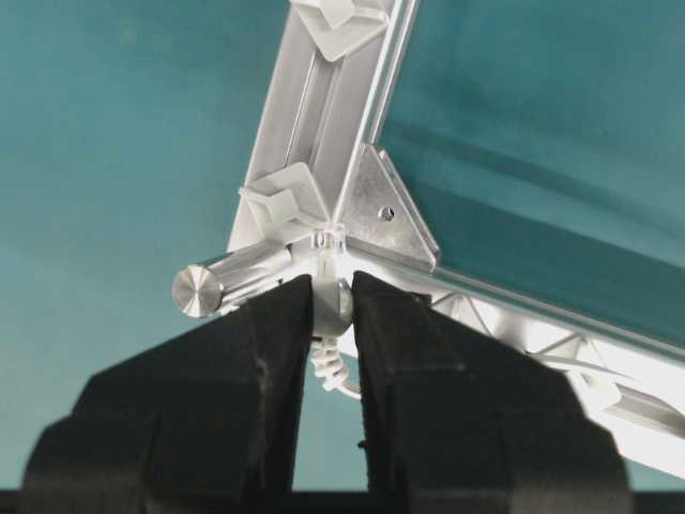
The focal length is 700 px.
How far from pixel 530,458 is pixel 430,328?
(1) 1.4 in
(2) 2.4 in
(3) 4.0 in
1
How far from pixel 215,285 is pixel 41,157?
(1) 1.5 in
(2) 2.8 in
(3) 0.8 in
(4) 5.4 in
4
How far from pixel 419,150 is pixel 671,191?
(1) 1.8 in
(2) 2.9 in
(3) 0.7 in
(4) 1.1 in
2
